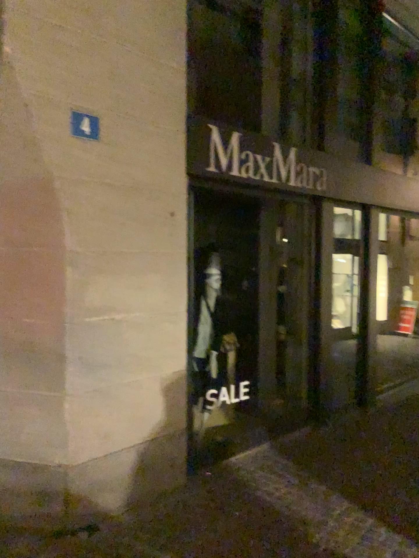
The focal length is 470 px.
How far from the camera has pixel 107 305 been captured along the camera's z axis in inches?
120

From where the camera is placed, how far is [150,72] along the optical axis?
3246mm

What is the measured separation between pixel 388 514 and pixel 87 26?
149 inches

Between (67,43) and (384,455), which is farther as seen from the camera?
(384,455)

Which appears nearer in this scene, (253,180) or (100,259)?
(100,259)

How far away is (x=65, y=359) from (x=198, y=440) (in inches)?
70.0

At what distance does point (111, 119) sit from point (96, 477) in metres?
2.32

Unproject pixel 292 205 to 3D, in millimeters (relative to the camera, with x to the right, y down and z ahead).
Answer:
(881, -715, 4910)

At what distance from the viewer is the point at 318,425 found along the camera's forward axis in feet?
16.3

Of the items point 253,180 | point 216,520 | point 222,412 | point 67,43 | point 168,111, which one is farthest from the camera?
point 222,412

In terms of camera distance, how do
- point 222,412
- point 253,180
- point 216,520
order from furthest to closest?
point 222,412, point 253,180, point 216,520

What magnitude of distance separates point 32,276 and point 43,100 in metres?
1.05

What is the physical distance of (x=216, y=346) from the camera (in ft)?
16.2

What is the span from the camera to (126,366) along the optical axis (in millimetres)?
3174

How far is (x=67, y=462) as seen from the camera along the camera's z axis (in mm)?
2910

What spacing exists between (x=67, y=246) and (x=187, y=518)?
1.92m

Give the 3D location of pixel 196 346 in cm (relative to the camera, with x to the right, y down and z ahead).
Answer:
(-12, 75, 477)

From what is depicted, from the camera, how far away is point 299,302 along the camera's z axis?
4988 millimetres

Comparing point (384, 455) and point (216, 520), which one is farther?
point (384, 455)

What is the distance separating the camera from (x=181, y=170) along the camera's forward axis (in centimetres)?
348

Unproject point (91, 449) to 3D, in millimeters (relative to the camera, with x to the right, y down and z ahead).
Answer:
(-751, 1132, 2998)

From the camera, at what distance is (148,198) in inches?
129

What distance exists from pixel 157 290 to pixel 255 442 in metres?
1.96
